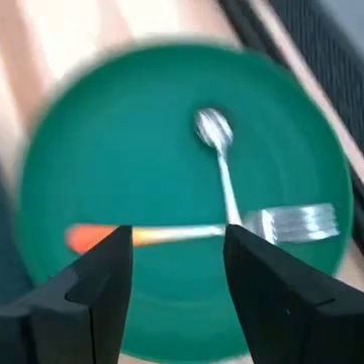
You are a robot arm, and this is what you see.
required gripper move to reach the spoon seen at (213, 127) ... Right: 47 millimetres, up: 1 millimetre, forward: 194 millimetres
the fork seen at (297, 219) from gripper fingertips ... 174 millimetres
